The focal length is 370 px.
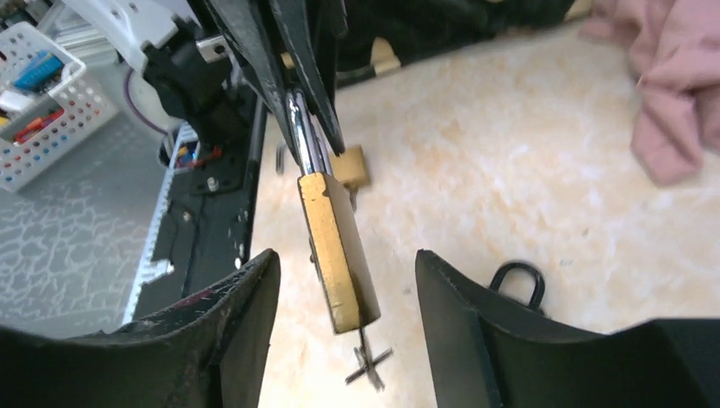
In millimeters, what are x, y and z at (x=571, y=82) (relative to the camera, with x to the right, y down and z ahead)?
(253, -148, 435)

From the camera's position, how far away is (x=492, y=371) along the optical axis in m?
0.067

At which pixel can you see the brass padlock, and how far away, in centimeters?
(339, 255), 11.6 centimeters

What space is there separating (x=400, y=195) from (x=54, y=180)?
19.93 inches

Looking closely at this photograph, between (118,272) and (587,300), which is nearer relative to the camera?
(587,300)

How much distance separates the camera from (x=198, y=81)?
39.7 cm

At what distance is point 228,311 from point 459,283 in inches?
2.43

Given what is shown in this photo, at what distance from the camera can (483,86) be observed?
1.515 feet

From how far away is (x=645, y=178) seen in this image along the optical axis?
1.162 feet

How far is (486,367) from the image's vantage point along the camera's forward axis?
0.070 metres

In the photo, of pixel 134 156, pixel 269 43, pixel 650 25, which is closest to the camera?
pixel 269 43

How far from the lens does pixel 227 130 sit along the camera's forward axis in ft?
1.560

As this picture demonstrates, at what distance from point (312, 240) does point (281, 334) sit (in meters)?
0.261

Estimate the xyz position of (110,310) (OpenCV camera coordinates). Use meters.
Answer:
(-0.270, 0.112, 0.393)

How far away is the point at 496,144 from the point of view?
1.352 ft

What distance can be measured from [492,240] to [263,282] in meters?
0.285

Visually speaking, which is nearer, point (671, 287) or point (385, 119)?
point (671, 287)

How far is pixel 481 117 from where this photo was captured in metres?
0.436
